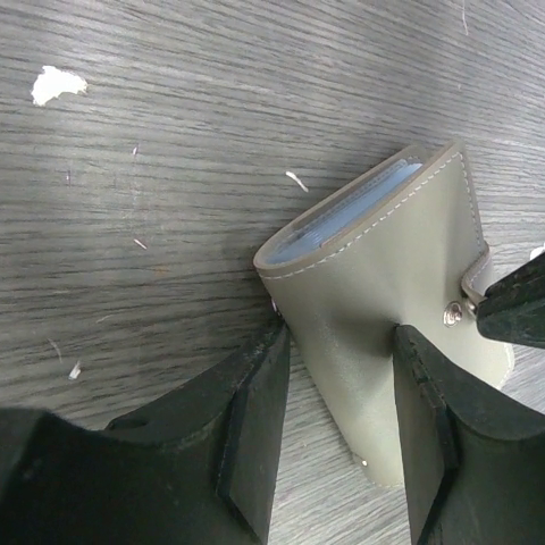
- sideways move to the wallet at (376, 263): 11 mm right
